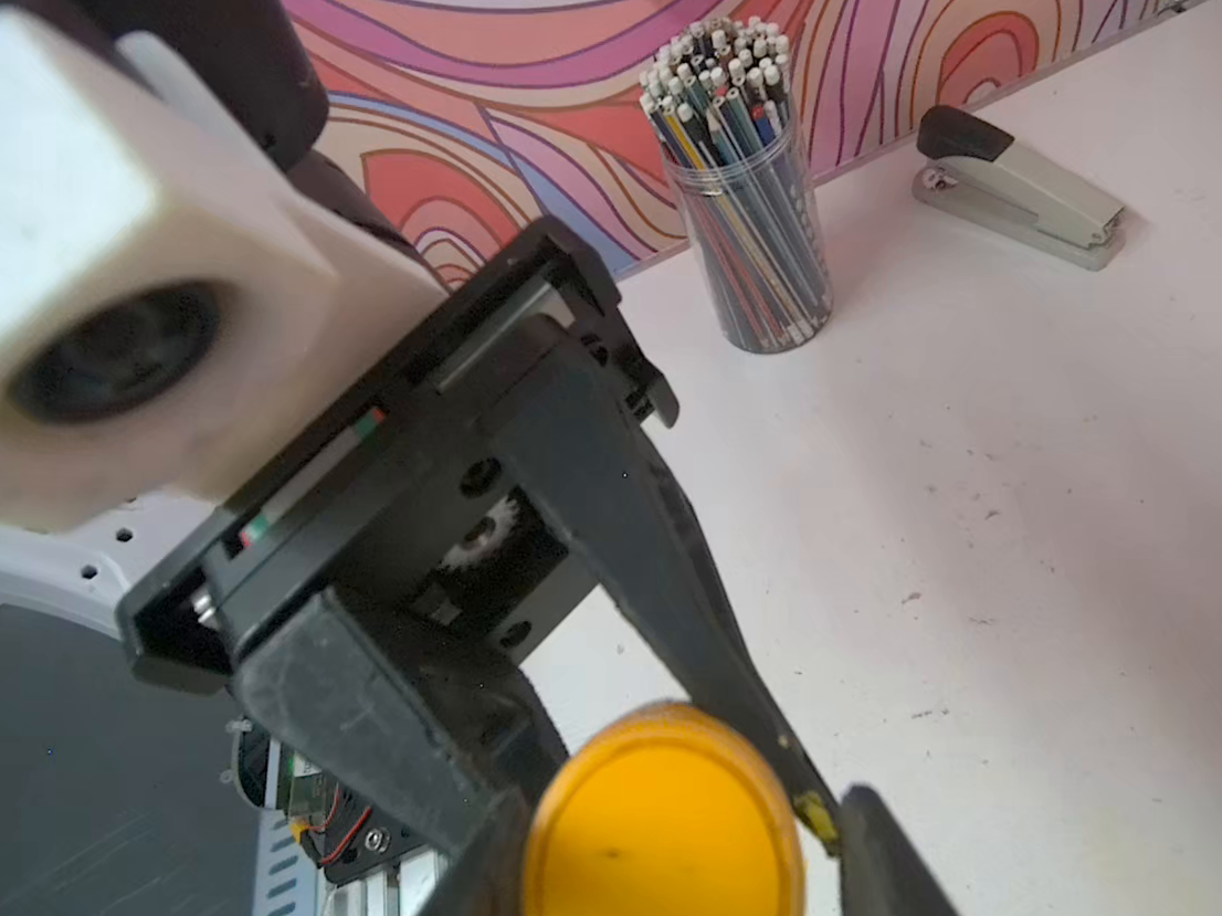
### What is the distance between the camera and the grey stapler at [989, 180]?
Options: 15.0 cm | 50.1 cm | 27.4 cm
50.1 cm

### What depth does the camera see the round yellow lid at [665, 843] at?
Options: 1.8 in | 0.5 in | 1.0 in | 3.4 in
3.4 in

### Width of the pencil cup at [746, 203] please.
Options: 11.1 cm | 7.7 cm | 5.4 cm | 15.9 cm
7.7 cm

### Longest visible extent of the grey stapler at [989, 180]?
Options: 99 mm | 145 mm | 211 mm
145 mm

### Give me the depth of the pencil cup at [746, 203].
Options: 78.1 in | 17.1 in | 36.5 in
17.1 in

